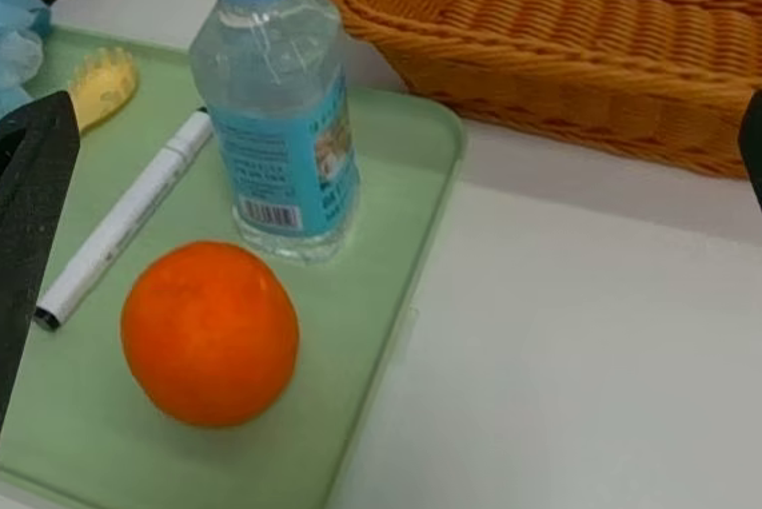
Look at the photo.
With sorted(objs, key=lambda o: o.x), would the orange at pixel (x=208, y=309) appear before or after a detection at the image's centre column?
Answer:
before
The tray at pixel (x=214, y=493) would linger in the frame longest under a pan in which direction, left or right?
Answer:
left
